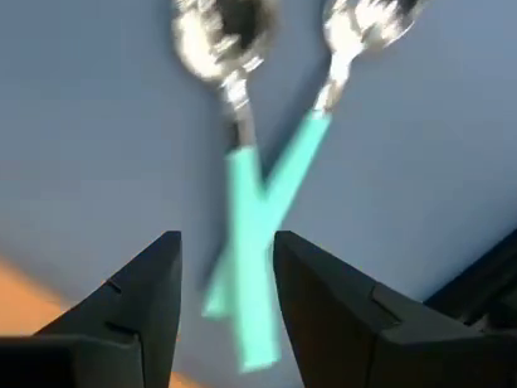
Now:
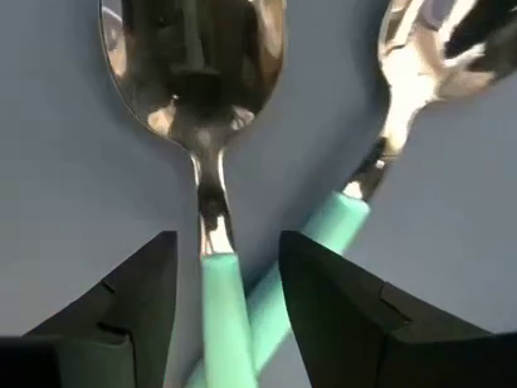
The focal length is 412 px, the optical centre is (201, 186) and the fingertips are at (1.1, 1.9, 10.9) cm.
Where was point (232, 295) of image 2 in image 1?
[248, 176]
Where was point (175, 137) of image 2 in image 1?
[210, 76]
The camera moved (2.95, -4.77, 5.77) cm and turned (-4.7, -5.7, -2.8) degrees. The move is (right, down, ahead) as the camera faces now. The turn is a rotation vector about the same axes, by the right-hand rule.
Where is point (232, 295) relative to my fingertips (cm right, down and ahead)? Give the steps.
Match in image 1: (248, 176)
Lens distortion: small
Without the rotation = (248, 176) rotated by (4.7, 5.7, 2.8) degrees = (292, 145)
Disparity in y = 145 - 295 = -150 px
Pixels from centre = 145 - 186 = -41 px
Depth = (focal length * move down - pixels from centre * move ahead) / disparity = (412 * (-4.77) - (-41) * 5.77) / (-150) = (-1965.24 - (-236.57)) / (-150) = -1728.67 / (-150) = 11.5 cm
Right of the camera = (x - centre x) * depth / focal length = (232 - 201) * 11.5 / 412 = 0.9 cm
Down from the camera = (y - centre y) * depth / focal length = (295 - 186) * 11.5 / 412 = 3.0 cm
Offset = (right, down, depth) - fingertips = (0.9, 3.0, 11.5) - (1.1, 1.9, 10.9) = (-0.2, 1.1, 0.6) cm
Between the fingers? maybe
